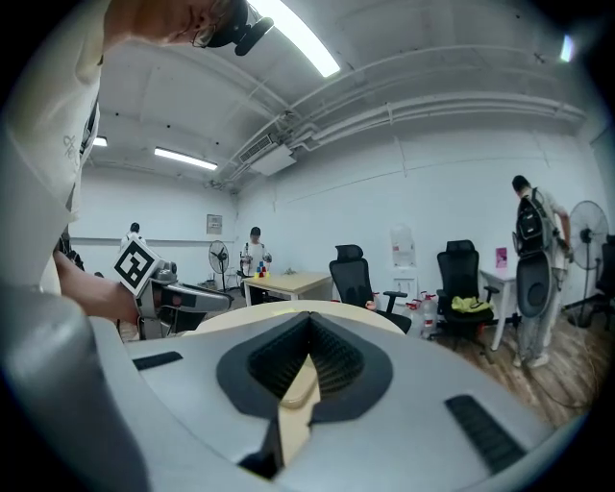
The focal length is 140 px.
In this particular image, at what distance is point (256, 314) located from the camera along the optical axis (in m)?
0.792

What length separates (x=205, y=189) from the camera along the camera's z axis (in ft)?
11.517

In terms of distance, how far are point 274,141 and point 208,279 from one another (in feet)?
12.356

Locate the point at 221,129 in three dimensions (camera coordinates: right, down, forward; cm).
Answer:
(-157.2, -210.3, 203.1)

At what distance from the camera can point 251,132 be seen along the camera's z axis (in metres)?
2.331

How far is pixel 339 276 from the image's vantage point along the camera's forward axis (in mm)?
1296

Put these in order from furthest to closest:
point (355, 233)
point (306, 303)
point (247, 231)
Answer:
point (247, 231)
point (355, 233)
point (306, 303)

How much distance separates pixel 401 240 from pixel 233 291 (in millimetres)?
4101

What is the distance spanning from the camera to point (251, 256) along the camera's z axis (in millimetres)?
2226

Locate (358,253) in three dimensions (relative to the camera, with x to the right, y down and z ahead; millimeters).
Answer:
(536, 100, 1456)

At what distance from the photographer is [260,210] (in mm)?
3493

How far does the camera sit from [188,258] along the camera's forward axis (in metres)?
3.173

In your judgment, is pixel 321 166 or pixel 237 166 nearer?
pixel 321 166

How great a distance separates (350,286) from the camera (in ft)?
4.293

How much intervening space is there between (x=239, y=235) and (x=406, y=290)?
13.754ft

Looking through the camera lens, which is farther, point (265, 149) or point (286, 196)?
point (286, 196)

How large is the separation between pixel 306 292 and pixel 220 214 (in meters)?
3.421

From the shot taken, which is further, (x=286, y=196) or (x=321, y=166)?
(x=286, y=196)

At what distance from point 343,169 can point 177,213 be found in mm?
3988

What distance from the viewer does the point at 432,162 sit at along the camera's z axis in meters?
1.394

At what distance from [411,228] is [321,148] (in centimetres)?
212.8

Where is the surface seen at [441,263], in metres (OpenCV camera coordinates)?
(1.514, 0.228, 1.287)

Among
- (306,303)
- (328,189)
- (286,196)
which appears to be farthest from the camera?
(286,196)
